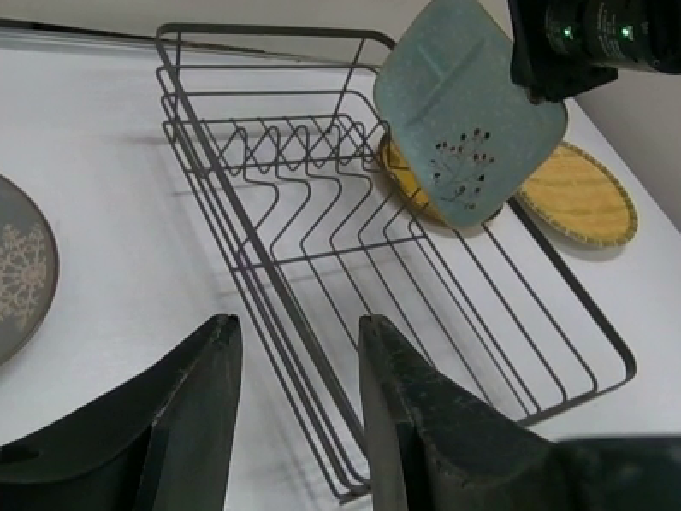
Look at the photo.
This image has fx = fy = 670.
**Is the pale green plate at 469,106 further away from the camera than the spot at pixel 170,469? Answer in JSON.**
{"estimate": true}

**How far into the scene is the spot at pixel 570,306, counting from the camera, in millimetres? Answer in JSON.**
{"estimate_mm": 685}

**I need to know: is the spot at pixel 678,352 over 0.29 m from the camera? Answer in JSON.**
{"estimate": true}

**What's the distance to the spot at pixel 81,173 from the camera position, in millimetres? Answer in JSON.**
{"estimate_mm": 553}

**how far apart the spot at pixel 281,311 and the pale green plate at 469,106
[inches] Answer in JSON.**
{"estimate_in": 8.7}

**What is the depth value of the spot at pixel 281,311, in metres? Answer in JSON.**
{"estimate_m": 0.545}

